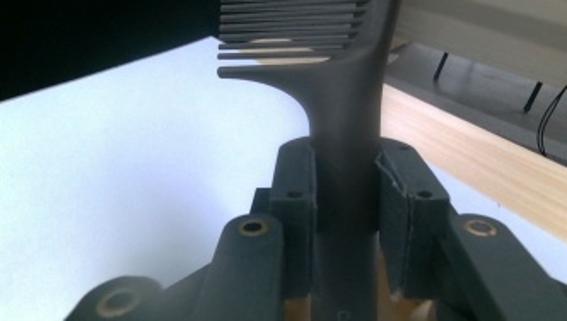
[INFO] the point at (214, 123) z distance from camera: 33.2 centimeters
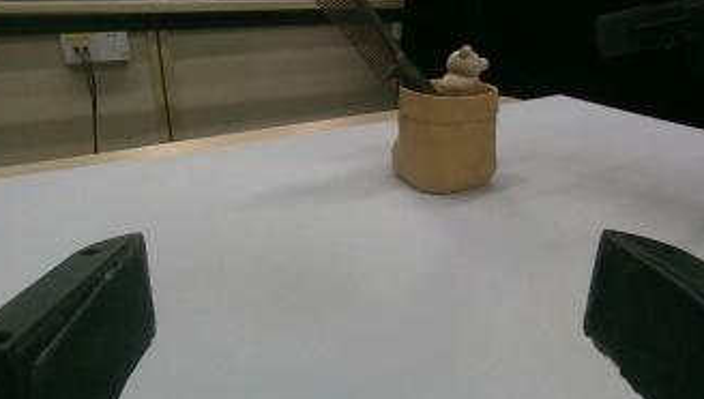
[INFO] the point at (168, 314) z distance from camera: 23.0 centimeters
